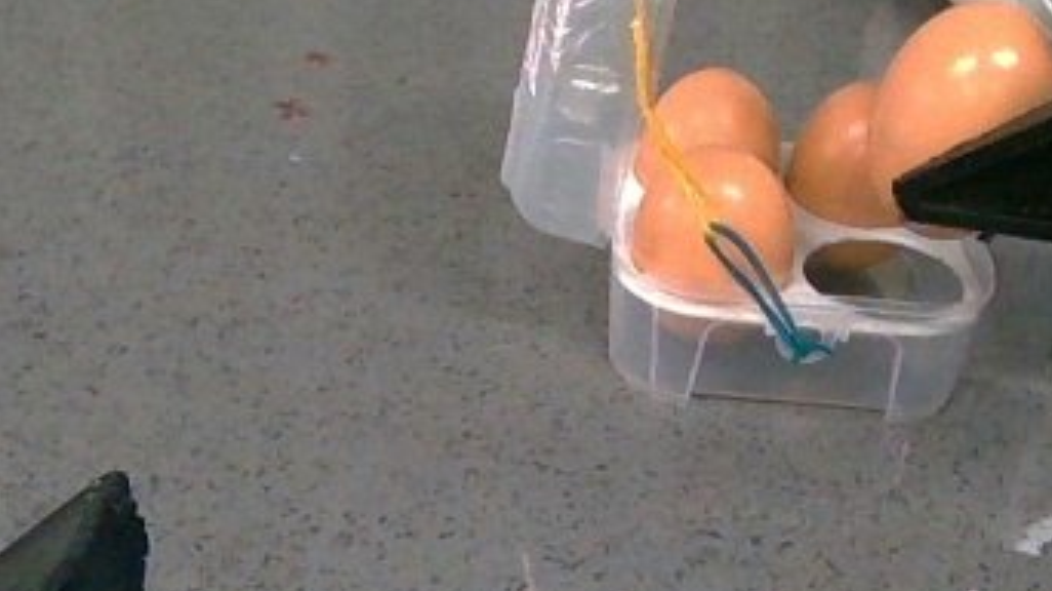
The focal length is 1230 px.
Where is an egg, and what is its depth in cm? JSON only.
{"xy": [982, 66], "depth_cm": 28.1}
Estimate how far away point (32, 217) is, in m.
0.386
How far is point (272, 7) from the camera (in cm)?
54.8
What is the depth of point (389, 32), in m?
0.529
